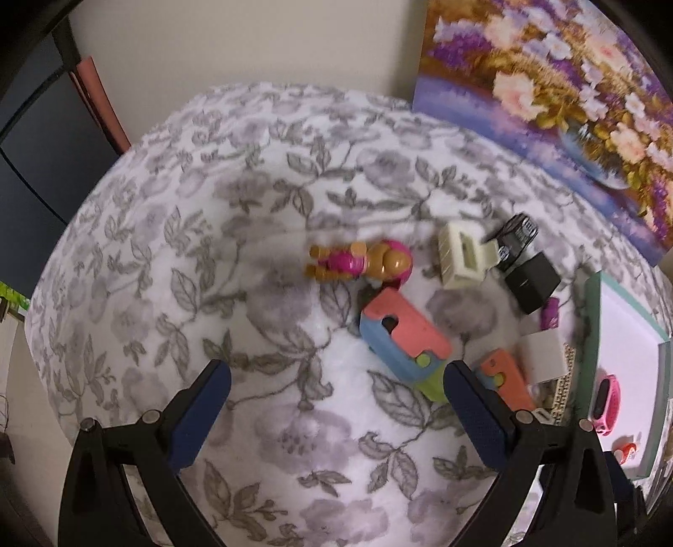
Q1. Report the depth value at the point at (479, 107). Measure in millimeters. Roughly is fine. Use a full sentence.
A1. The point at (479, 107) is at a depth of 268 millimeters.

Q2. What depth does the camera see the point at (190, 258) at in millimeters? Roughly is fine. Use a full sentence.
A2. The estimated depth of the point at (190, 258) from the camera is 232 millimeters.

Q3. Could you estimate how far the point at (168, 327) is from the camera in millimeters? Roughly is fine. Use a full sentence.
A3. Judging by eye, the point at (168, 327) is 204 millimeters from the camera.

